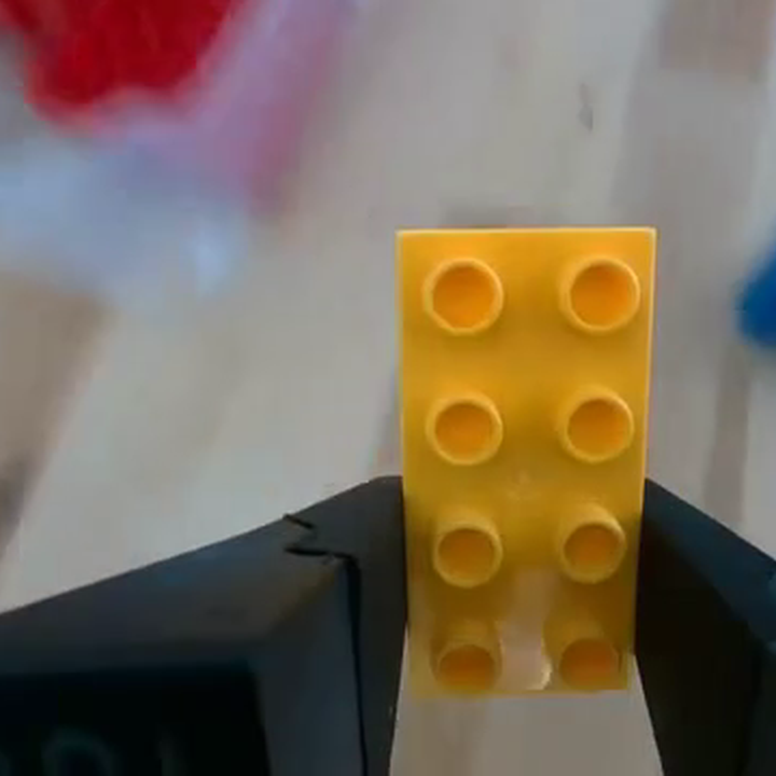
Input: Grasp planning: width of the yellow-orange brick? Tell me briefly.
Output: About 32 millimetres across.
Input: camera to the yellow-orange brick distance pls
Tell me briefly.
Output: Looks like 91 millimetres.
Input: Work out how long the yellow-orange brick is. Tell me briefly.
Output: Around 64 millimetres long.
